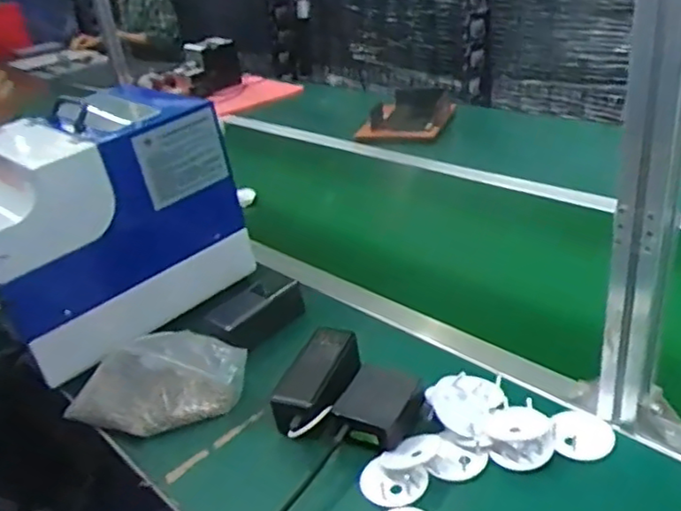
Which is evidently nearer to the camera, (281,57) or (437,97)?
(437,97)

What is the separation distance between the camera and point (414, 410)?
2.147ft

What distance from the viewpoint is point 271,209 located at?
120.0 centimetres

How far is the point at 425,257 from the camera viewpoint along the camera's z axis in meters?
1.527

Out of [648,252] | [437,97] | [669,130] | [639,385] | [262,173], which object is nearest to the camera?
[669,130]

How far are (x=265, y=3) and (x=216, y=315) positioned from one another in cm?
193.5

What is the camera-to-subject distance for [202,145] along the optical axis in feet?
2.597

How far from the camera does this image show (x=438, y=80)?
2446 millimetres

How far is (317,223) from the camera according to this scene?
1322 millimetres

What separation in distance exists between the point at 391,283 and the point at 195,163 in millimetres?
791

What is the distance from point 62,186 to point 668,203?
58.4cm

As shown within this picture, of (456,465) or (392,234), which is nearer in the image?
(456,465)

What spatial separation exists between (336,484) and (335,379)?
11.1 cm

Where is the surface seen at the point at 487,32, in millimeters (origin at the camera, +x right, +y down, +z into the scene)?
(557, -845, 2442)

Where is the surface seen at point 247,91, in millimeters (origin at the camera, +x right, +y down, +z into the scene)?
(-246, -432, 1700)

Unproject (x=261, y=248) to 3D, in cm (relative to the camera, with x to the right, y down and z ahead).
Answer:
(-11.3, -1.0, 92.4)

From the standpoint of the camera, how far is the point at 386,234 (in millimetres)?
1457

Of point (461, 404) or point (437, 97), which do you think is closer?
point (461, 404)

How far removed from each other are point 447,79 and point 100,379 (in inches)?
79.82

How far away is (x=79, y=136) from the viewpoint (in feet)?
2.445

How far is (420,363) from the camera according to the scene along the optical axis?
0.833 metres

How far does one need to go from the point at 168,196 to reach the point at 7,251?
18.4 cm

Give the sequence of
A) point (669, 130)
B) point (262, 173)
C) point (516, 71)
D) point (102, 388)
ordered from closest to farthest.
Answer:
point (669, 130) < point (102, 388) < point (262, 173) < point (516, 71)
